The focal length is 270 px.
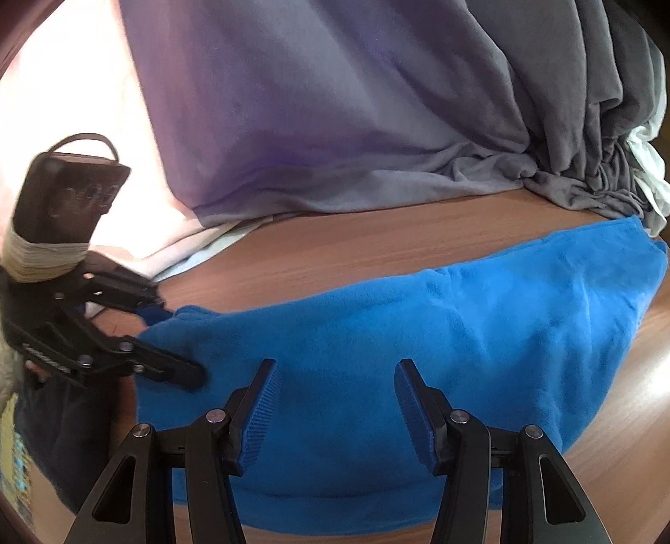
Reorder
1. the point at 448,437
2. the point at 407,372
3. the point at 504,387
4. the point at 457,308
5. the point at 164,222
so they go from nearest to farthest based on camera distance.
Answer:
the point at 448,437 < the point at 407,372 < the point at 504,387 < the point at 457,308 < the point at 164,222

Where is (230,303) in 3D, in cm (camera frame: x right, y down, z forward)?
(-10.2, 2.9, 24.6)

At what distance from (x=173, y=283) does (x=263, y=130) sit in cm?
21.3

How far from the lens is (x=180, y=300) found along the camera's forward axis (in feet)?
0.873

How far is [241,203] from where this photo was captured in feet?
1.061

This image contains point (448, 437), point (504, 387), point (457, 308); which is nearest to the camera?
point (448, 437)

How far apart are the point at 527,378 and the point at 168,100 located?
42.0 centimetres

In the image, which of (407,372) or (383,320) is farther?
(383,320)

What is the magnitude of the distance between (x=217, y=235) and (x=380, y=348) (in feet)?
0.900

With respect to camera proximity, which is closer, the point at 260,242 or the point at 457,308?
the point at 457,308

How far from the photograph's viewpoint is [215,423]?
0.198ft

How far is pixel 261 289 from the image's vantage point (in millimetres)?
252

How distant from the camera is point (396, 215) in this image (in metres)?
0.305

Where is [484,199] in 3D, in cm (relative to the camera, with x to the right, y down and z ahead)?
(19.7, -10.0, 30.7)

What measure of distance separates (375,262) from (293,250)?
0.094 meters

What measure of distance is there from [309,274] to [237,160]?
0.505 ft

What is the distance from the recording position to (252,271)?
0.910 ft

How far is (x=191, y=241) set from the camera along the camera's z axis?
31.8cm

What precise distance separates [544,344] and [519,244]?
13.1 centimetres

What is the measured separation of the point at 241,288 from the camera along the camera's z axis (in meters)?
0.259

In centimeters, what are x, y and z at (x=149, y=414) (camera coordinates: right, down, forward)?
(-11.5, 8.5, 11.7)

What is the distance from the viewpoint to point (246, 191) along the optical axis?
32.1 centimetres

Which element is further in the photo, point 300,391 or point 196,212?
point 196,212
